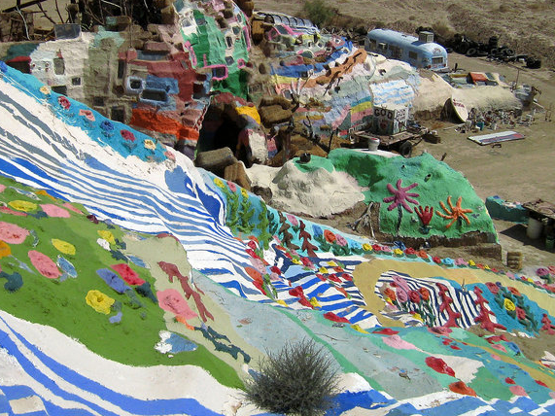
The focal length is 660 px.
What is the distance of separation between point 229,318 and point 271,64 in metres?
11.5

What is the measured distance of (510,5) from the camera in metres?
33.7

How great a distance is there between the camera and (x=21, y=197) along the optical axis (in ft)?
20.9

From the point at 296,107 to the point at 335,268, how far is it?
24.6 ft

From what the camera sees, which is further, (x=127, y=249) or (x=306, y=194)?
(x=306, y=194)

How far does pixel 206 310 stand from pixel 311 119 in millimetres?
11202

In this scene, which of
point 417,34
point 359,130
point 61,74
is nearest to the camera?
point 61,74

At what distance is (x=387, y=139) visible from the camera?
17460 mm

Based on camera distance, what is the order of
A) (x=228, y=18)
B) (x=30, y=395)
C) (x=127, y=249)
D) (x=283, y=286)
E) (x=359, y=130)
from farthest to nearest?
(x=359, y=130) → (x=228, y=18) → (x=283, y=286) → (x=127, y=249) → (x=30, y=395)

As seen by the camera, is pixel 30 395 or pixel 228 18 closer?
pixel 30 395

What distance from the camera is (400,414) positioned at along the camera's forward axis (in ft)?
16.4

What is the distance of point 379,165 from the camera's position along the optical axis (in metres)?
12.3

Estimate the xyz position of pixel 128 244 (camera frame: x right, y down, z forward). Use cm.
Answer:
(-148, 36, 656)

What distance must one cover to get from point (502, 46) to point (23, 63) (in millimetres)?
22621

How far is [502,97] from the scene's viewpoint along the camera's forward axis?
21210 millimetres

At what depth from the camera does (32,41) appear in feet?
39.4

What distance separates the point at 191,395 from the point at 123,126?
5.61 meters

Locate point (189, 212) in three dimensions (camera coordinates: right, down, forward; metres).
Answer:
(-1.15, 0.05, 8.56)

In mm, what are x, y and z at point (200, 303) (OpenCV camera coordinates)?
(-712, 876, 6157)

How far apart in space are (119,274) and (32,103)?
12.9 feet

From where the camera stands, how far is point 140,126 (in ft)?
42.3

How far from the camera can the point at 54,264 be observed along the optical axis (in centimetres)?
539

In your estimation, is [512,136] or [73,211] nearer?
[73,211]
